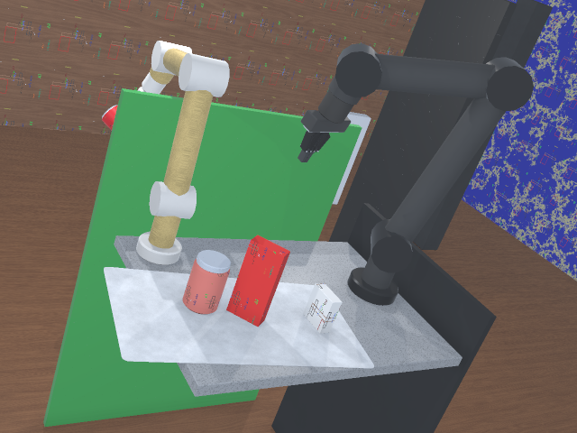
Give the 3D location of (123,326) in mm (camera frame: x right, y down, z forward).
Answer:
(-332, 220, 1370)

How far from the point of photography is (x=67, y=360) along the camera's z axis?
1.988 meters

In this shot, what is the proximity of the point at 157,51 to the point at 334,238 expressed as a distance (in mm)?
1894

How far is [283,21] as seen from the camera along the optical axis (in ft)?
14.848

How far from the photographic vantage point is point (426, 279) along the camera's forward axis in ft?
5.992

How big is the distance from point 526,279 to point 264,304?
332.0cm

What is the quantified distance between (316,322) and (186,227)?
0.549 meters

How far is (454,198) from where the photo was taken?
13.659 feet

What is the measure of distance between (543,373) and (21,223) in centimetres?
258.5

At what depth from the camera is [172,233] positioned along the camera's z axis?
5.297 ft

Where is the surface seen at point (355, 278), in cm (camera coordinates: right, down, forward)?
(17.8, 16.4, 181.3)

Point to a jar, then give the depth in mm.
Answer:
[206,281], 1454 mm

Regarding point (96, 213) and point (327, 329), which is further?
point (96, 213)

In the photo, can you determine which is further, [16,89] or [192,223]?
[16,89]

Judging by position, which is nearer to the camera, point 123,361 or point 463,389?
point 123,361

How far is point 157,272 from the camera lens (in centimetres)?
158.6

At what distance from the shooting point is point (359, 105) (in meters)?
5.284

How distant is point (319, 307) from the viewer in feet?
5.195
